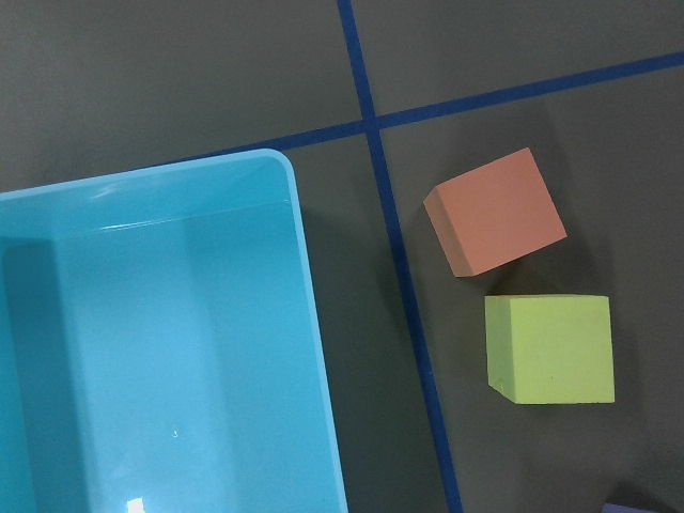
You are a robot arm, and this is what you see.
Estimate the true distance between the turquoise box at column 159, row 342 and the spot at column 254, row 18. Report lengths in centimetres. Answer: 24.8
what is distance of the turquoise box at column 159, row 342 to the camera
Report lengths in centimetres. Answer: 35.6
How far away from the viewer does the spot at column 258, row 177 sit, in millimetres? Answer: 302
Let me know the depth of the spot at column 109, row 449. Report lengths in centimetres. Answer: 35.2
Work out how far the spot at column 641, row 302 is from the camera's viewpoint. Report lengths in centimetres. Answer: 35.6
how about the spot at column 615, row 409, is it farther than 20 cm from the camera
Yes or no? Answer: Yes
